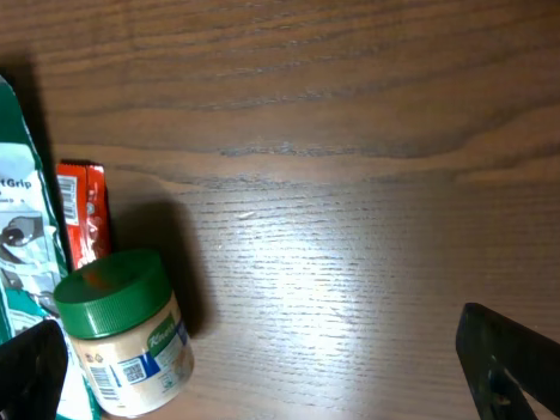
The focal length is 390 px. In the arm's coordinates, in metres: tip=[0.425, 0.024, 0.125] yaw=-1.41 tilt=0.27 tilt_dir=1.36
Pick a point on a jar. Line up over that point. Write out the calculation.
Jar: at (115, 297)
Going straight down, the gripper lands at: (312, 191)
Offset right in the image: about -0.098 m
Offset up in the image: about -0.053 m
Image right, in the arm's axes = (cos(yaw), sin(yaw)) = (cos(-1.41), sin(-1.41)) = (0.160, -0.987)
Image up, in the arm's axes = (-sin(yaw), cos(yaw)) = (0.987, 0.160)
Move = offset right * image right + offset up * image up = -0.098 * (0.160, -0.987) + (-0.053) * (0.987, 0.160) = (-0.068, 0.088) m
Goal = tip + move = (0.425, 0.024) + (-0.068, 0.088) = (0.357, 0.112) m
Length of the move = sqrt((-0.068)^2 + 0.088^2) = 0.111 m
Lined up already (within 0.02 m)? 0.111 >= 0.02, so no
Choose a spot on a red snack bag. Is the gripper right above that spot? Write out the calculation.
Red snack bag: at (80, 176)
Going straight down, the gripper lands at: (312, 191)
Offset right in the image: about -0.150 m
Offset up in the image: about -0.002 m
Image right, in the arm's axes = (cos(yaw), sin(yaw)) = (cos(-1.41), sin(-1.41)) = (0.160, -0.987)
Image up, in the arm's axes = (-sin(yaw), cos(yaw)) = (0.987, 0.160)
Move = offset right * image right + offset up * image up = -0.150 * (0.160, -0.987) + (-0.002) * (0.987, 0.160) = (-0.026, 0.148) m
Goal = tip + move = (0.425, 0.024) + (-0.026, 0.148) = (0.399, 0.172) m
Length of the move = sqrt((-0.026)^2 + 0.148^2) = 0.150 m
Lined up (within 0.02 m)? 0.150 >= 0.02, so no
